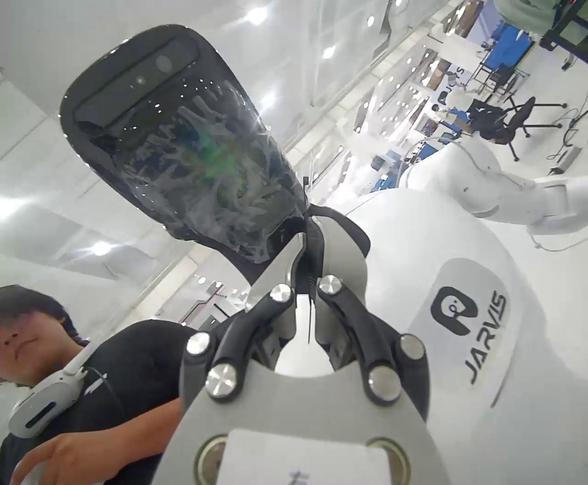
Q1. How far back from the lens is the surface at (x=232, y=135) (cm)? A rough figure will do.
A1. 19 cm

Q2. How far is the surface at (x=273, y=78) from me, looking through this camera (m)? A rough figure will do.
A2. 3.42 m

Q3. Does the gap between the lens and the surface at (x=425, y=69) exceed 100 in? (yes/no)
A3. yes

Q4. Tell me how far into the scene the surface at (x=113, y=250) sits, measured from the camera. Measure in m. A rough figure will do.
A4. 3.61 m

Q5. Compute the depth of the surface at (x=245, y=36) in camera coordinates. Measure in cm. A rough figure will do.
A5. 271 cm

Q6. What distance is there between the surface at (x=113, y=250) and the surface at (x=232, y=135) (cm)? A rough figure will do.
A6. 475 cm

